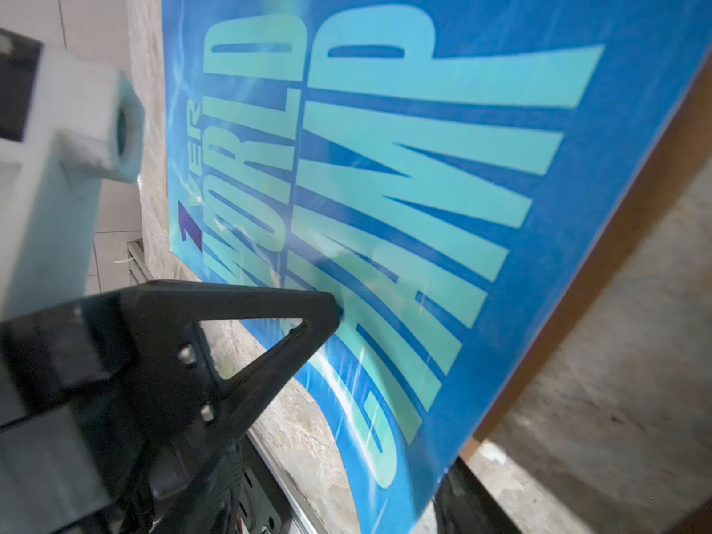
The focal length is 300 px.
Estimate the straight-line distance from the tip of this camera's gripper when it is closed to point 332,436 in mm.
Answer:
78

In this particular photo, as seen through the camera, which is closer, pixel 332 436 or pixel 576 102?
pixel 576 102

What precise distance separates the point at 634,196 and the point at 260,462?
0.25 metres

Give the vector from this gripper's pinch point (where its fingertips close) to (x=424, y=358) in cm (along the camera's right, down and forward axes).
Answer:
(3.1, -2.5, 1.9)

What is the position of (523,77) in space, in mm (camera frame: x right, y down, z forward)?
(40, -42, 78)

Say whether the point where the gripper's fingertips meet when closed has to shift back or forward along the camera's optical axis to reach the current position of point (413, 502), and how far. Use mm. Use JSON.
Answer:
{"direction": "forward", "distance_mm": 29}

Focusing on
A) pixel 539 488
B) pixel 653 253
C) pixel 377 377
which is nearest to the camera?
pixel 653 253

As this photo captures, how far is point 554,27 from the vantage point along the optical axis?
0.239 ft

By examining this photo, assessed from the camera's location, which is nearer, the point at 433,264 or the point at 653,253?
the point at 653,253

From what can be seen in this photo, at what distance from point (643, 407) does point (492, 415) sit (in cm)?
3.7

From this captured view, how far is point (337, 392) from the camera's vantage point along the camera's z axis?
0.15 metres

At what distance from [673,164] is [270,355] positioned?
0.425ft

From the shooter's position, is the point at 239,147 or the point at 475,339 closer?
the point at 475,339

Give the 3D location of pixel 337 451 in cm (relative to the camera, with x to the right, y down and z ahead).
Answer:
(-1.1, 9.6, 16.0)

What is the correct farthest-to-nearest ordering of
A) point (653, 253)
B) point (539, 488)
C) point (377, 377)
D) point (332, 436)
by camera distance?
point (332, 436) > point (377, 377) > point (539, 488) > point (653, 253)

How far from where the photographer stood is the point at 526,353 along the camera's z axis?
0.09m

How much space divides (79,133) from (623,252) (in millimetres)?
151

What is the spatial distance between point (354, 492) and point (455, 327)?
0.11 m

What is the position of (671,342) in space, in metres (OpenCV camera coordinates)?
(0.070, 0.016, 0.069)

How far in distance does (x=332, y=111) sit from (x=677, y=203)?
105 mm

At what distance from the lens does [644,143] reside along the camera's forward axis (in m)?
0.07

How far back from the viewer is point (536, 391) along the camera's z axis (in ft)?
0.29

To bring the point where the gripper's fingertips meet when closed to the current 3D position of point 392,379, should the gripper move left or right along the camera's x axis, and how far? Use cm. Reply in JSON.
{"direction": "right", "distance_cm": 2.1}

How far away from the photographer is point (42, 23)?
0.997 feet

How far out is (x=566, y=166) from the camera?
0.07 metres

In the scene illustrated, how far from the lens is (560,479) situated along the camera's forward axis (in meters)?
0.09

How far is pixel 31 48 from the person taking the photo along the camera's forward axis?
0.09 metres
